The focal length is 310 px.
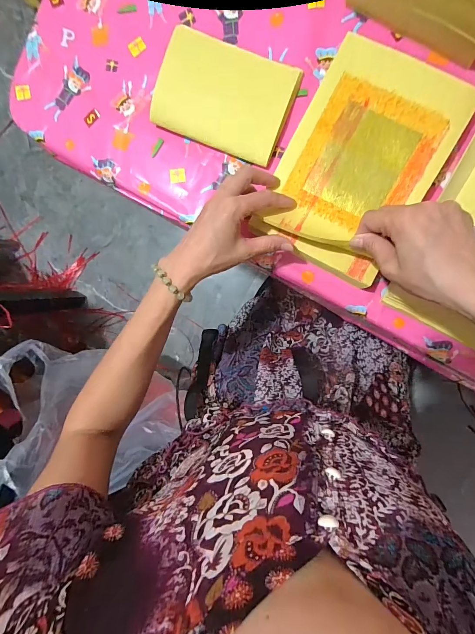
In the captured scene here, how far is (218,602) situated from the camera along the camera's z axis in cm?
15.5

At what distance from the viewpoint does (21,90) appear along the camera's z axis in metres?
0.420

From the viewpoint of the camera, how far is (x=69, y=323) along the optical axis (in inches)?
51.27

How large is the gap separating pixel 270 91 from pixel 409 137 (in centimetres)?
17.0

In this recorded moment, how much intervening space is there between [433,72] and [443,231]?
8.43 inches

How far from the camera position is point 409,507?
222 millimetres

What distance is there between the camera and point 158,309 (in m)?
0.329

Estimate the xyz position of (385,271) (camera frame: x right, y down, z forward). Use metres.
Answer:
(0.141, -0.043, 0.292)

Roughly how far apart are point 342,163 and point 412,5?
19.2cm

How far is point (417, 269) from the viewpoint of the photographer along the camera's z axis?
0.259 m

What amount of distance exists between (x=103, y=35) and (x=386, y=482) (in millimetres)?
605

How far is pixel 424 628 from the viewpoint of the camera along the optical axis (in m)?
0.155

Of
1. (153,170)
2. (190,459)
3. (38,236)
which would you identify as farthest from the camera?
(38,236)

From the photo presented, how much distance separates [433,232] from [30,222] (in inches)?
56.87

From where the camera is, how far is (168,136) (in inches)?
16.06

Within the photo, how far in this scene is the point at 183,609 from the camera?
0.502 feet

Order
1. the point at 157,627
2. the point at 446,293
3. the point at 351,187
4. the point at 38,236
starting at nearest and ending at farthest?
the point at 157,627, the point at 446,293, the point at 351,187, the point at 38,236

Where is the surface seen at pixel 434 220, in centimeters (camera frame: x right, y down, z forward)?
(16.3, -8.0, 25.4)

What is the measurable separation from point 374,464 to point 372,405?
7.26 inches

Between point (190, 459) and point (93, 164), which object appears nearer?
point (190, 459)

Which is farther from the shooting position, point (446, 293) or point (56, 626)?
point (446, 293)

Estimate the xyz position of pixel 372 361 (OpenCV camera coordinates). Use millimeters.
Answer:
(242, 79, 549)

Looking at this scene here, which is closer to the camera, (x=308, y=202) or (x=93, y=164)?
(x=308, y=202)
